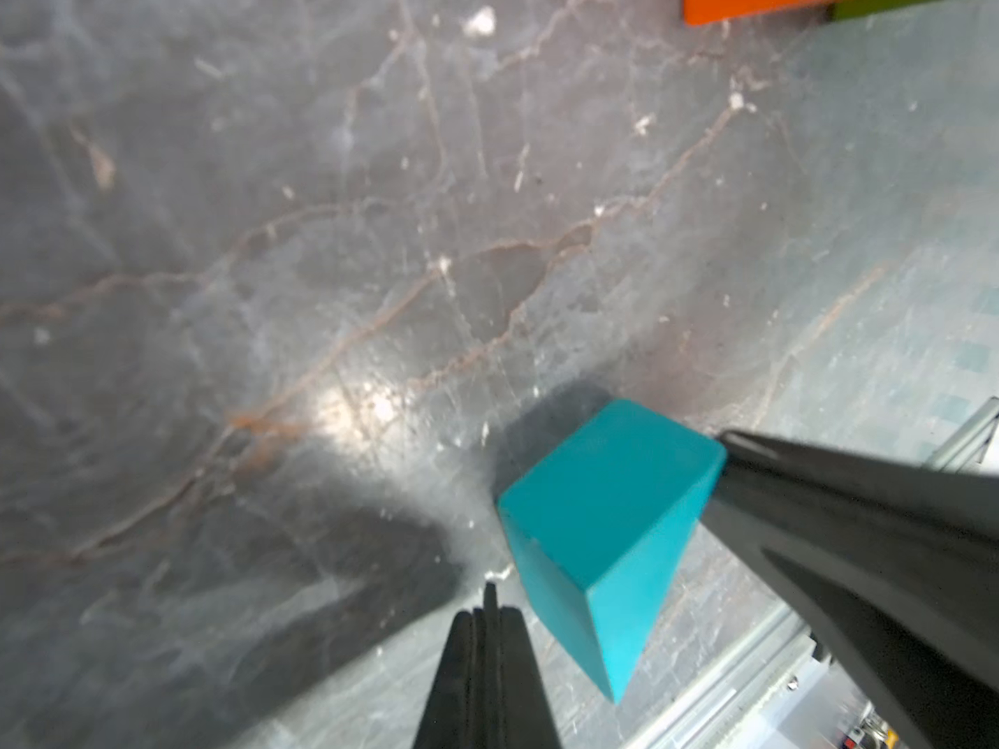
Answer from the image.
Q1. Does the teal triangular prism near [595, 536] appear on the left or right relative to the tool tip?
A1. Right

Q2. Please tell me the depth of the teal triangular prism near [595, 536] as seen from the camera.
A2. 4 inches

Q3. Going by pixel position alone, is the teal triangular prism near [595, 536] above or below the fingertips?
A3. Above

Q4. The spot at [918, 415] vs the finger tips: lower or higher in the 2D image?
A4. Higher

